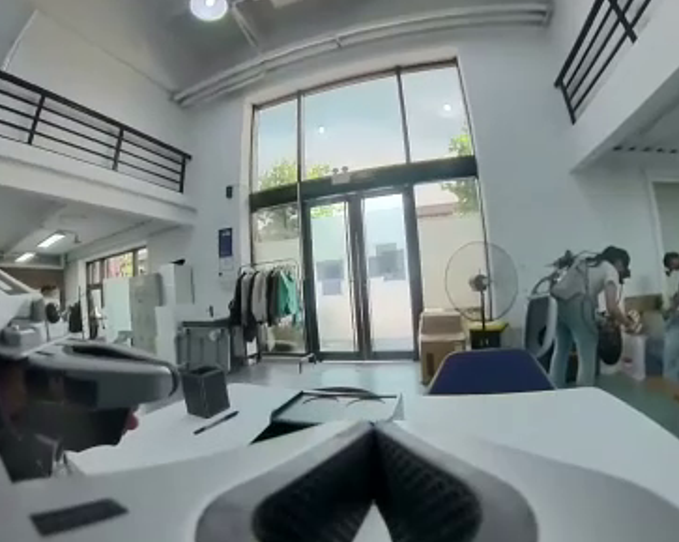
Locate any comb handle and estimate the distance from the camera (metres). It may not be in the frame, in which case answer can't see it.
can't see it
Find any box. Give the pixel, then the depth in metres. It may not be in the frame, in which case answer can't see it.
(324, 410), 0.55 m
